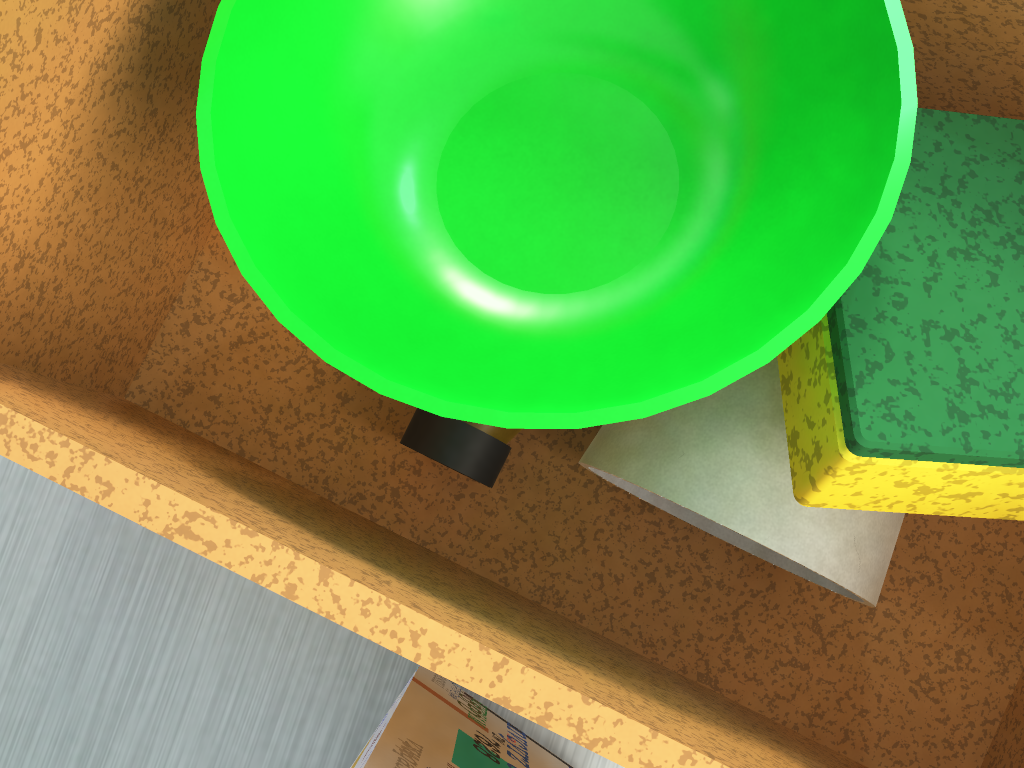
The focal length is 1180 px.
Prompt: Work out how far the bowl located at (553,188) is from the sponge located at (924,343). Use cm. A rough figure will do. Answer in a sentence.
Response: Measured in 3D, the distance from the bowl located at (553,188) to the sponge located at (924,343) is 9 centimeters.

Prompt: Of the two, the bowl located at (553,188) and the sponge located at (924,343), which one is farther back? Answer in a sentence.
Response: For the bowl located at (553,188) versus the sponge located at (924,343), the deeper object is the bowl.

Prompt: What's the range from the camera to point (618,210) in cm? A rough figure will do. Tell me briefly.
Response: The distance from the camera to point (618,210) is 27 centimeters.

